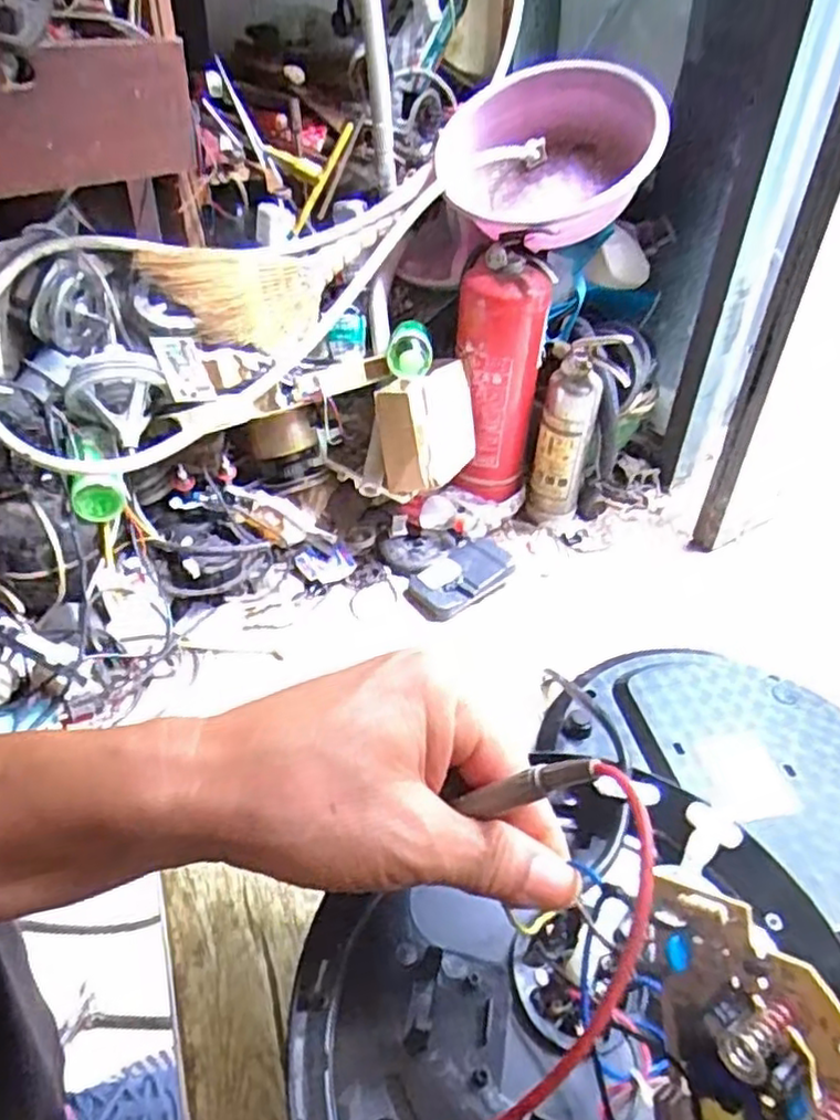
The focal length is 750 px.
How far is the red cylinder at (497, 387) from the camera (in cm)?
125.4
